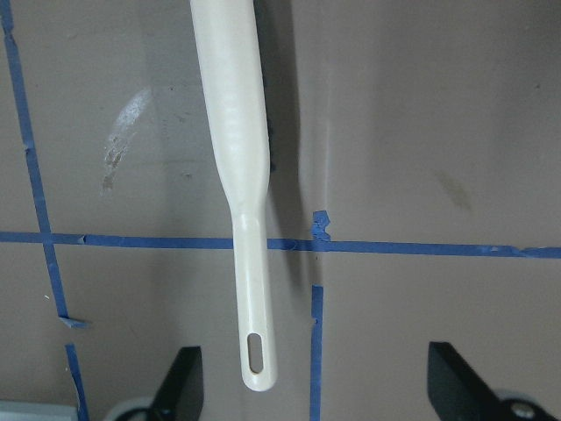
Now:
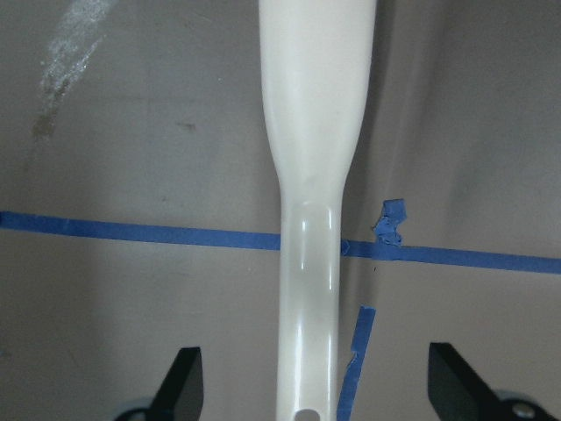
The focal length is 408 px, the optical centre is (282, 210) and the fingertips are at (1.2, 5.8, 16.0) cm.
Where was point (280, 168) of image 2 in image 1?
[227, 197]
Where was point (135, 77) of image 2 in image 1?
[155, 150]
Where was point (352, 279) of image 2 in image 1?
[303, 266]
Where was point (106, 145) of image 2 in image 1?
[143, 191]
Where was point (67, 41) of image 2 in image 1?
[118, 134]
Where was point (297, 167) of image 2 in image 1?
[235, 195]
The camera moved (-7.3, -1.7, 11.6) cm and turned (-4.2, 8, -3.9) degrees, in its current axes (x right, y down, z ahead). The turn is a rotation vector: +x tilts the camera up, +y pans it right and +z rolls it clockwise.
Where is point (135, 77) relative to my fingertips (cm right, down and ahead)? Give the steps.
Same point in image 1: (155, 150)
Lens distortion: small
Without the rotation = (155, 150) rotated by (4.2, -8, 3.9) degrees = (93, 104)
Parallax in x = 93 − 135 = -42 px
Pixels from centre = 93 − 282 = -189 px
Depth = (focal length × move right − pixels from centre × move ahead) ÷ parallax = (408 × (-7.3) − (-189) × 11.6) ÷ (-42) = (-2978.4 − (-2192.4)) ÷ (-42) = -786 ÷ (-42) = 18.7 cm
Right of the camera = (x − centre x) × depth ÷ focal length = (135 − 282) × 18.7 ÷ 408 = -6.7 cm
Down from the camera = (y − centre y) × depth ÷ focal length = (77 − 210) × 18.7 ÷ 408 = -6.1 cm
Offset = (right, down, depth) − fingertips = (-6.7, -6.1, 18.7) − (1.2, 5.8, 16.0) = (-7.9, -11.9, 2.7) cm
If I closed now, would that point be between the fingertips? no
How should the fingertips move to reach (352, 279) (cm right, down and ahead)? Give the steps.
Same point in image 1: (303, 266)
Lens distortion: small
Without the rotation = (303, 266) rotated by (4.2, -8, 3.9) degrees = (243, 235)
Parallax in x = 243 − 352 = -109 px
Pixels from centre = 243 − 282 = -39 px
Depth = (focal length × move right − pixels from centre × move ahead) ÷ parallax = (408 × (-7.3) − (-39) × 11.6) ÷ (-109) = (-2978.4 − (-452.4)) ÷ (-109) = -2526 ÷ (-109) = 23.2 cm
Right of the camera = (x − centre x) × depth ÷ focal length = (352 − 282) × 23.2 ÷ 408 = 4.0 cm
Down from the camera = (y − centre y) × depth ÷ focal length = (279 − 210) × 23.2 ÷ 408 = 3.9 cm
Offset = (right, down, depth) − fingertips = (4.0, 3.9, 23.2) − (1.2, 5.8, 16.0) = (2.8, -1.9, 7.2) cm
If I closed now, would that point be between the fingertips? no
